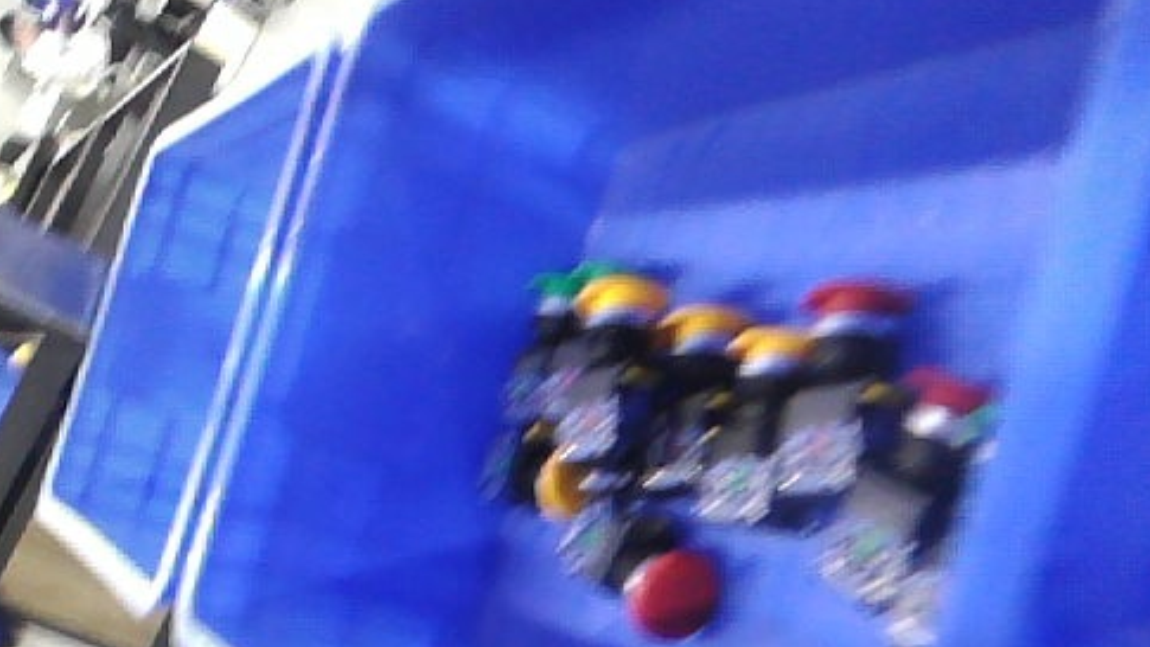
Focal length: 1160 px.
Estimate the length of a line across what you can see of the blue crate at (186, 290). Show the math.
Real span: about 32.1 cm
Edge pixels: (99, 564), (245, 100)
Span in pixels = sqrt((245 - 99)^2 + (564 - 100)^2) = 486 px
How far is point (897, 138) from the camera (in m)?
0.461
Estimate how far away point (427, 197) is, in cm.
59.5
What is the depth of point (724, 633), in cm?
47.2
